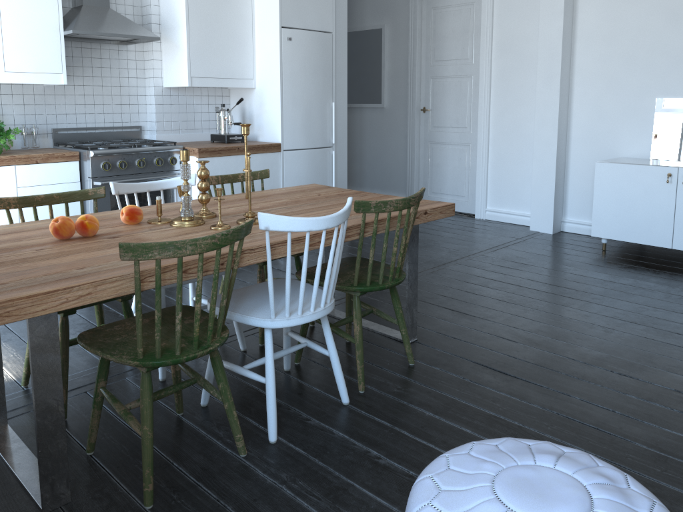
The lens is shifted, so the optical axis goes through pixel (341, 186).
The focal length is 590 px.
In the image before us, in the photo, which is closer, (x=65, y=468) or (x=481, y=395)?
(x=65, y=468)

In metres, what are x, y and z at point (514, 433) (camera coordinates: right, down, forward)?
(0.64, 0.91, 2.16)

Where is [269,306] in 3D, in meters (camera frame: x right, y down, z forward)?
(-0.25, 0.43, 2.09)

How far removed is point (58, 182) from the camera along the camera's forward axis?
392cm

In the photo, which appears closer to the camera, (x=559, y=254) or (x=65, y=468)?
(x=65, y=468)

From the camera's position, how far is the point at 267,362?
6.96 ft

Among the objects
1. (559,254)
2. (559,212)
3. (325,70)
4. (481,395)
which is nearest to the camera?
(481,395)

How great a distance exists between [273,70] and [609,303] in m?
3.01

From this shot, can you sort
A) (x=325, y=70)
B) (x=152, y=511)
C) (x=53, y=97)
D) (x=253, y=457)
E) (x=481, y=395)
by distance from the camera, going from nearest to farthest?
(x=152, y=511) < (x=253, y=457) < (x=481, y=395) < (x=53, y=97) < (x=325, y=70)

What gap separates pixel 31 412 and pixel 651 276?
3.86 m

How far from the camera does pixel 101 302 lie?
2316 millimetres

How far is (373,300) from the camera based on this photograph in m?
3.62

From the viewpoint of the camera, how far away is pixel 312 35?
4917 mm

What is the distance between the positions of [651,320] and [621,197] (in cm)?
157

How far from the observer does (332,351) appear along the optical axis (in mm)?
2338

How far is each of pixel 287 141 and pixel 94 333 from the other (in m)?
3.04

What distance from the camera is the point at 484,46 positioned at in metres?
5.91

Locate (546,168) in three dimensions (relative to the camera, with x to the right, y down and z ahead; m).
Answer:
(1.89, -0.16, 5.40)

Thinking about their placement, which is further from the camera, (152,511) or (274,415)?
(274,415)

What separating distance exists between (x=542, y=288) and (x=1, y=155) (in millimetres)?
3590

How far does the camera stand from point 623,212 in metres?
4.61

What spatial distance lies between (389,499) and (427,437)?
1.25 ft

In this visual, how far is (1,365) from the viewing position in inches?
85.4
